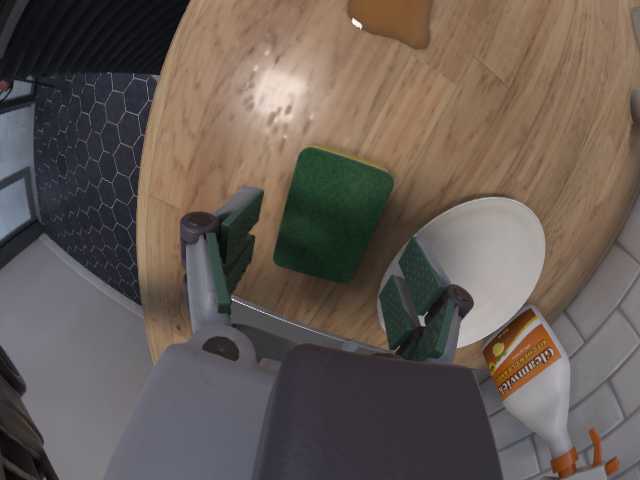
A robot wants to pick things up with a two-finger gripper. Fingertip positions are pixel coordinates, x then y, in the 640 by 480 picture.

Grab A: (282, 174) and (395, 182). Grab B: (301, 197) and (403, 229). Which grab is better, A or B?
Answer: A

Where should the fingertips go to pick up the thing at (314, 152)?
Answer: [[276, 195], [380, 227]]

